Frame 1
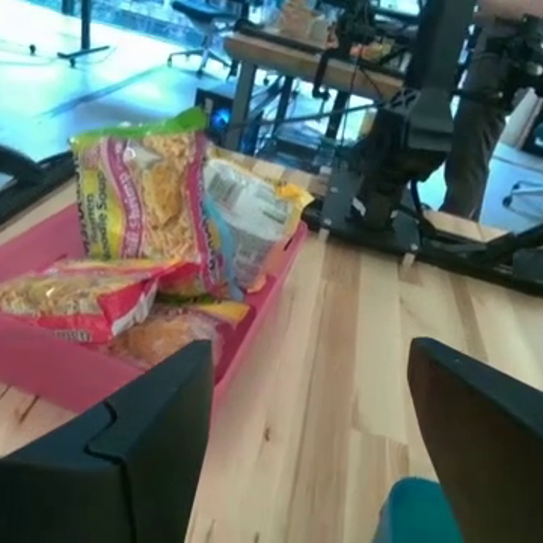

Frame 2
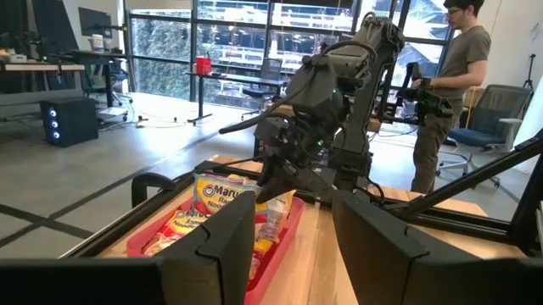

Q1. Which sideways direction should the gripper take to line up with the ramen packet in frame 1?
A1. left

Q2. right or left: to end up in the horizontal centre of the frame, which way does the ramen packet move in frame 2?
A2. right

